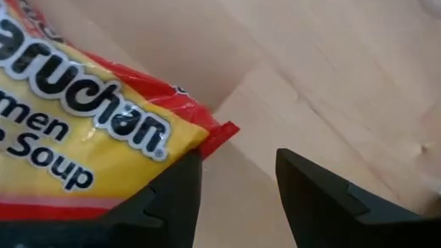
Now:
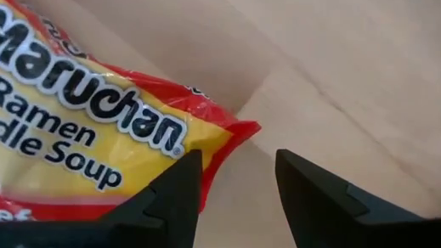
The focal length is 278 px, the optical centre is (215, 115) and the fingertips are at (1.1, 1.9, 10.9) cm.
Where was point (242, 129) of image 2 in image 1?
[223, 132]
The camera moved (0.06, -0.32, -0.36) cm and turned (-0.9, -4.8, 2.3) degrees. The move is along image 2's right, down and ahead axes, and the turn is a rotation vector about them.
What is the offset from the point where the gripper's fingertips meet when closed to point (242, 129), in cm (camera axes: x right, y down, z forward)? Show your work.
Same point in image 1: (223, 132)
Lens distortion: small
With the camera's turn undone = (223, 132) rotated by (0.9, 4.8, -2.3) degrees = (247, 127)
Shift in x = 247 − 242 = 5 px, too small to triangulate
Depth ≈ 11.6 cm
Right of the camera = (x − centre x) × depth ÷ focal length = (242 − 215) × 11.6 ÷ 278 = 1.1 cm
Down from the camera = (y − centre y) × depth ÷ focal length = (129 − 115) × 11.6 ÷ 278 = 0.6 cm
From the fingertips = (right, down, depth) − fingertips = (1.1, 0.6, 11.6) − (1.1, 1.9, 10.9) = (0.0, -1.3, 0.7) cm
Between the fingers? maybe
